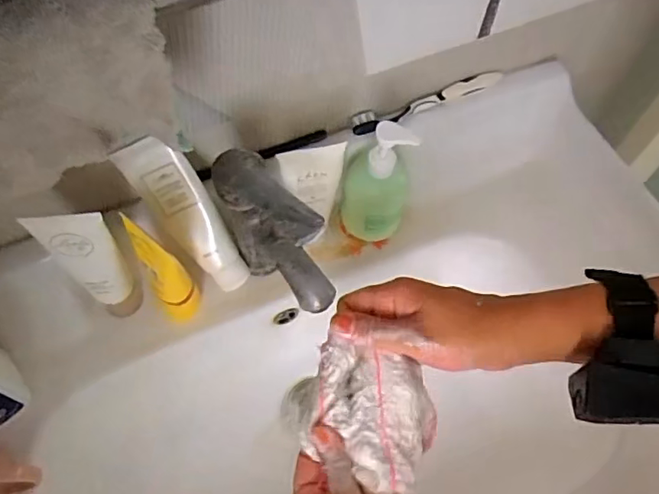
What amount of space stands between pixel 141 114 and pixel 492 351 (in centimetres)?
25.8

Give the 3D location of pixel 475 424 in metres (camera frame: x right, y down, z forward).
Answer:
(0.140, 0.171, 0.528)

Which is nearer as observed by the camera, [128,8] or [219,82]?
[128,8]

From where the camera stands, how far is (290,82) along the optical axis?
19.59 inches

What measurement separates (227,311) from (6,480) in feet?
0.76

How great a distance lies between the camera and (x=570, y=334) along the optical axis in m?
0.34

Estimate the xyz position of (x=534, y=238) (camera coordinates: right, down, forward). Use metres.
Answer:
(0.225, -0.009, 0.602)

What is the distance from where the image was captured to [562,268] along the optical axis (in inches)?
23.28

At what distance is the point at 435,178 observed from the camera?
23.76 inches

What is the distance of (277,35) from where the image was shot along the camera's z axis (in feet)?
1.53

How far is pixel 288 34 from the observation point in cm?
46.9

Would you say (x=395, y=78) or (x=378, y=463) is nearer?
(x=378, y=463)

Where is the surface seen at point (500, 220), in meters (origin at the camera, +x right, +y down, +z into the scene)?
(0.189, -0.029, 0.609)

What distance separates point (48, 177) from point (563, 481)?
0.48 m

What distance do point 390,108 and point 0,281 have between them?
416mm

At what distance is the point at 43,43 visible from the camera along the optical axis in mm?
262

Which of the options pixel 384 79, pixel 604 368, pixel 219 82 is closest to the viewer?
pixel 604 368

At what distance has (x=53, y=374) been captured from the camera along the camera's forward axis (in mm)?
507

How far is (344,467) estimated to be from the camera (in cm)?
34.7

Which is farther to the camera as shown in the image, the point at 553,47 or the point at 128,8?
the point at 553,47

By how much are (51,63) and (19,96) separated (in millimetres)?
26

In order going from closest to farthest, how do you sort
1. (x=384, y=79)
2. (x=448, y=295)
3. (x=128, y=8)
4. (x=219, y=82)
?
(x=128, y=8)
(x=448, y=295)
(x=219, y=82)
(x=384, y=79)

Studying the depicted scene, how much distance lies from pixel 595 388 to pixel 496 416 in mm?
229
